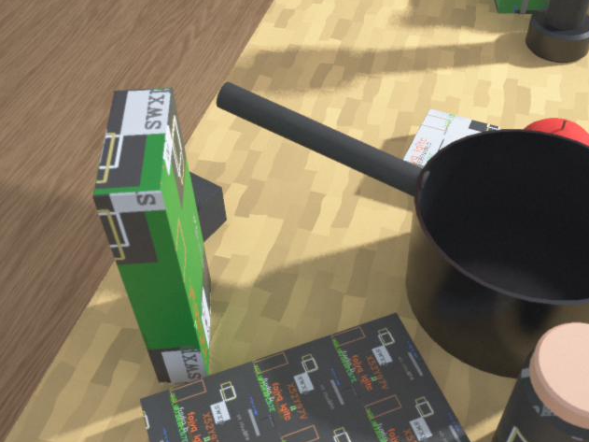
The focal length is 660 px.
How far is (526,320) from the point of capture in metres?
0.419

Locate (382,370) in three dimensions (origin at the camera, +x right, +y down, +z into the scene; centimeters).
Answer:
(6.1, 10.3, 45.6)

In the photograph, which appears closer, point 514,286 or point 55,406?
point 55,406

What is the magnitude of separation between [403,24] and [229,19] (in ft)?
5.013

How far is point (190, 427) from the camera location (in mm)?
433

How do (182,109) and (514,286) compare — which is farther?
(182,109)

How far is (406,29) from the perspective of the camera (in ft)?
2.618

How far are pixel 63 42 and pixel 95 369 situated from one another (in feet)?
6.200

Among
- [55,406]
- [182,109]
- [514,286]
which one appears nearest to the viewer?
[55,406]

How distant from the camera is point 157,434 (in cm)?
43.0

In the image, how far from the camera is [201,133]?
0.674 m

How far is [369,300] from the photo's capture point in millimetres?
526

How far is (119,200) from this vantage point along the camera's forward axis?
34.4cm

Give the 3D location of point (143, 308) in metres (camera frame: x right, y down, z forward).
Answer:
(-0.093, 0.054, 0.413)

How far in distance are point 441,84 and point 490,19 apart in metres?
0.157

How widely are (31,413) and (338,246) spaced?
26.6 cm

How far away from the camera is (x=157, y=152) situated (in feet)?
1.189
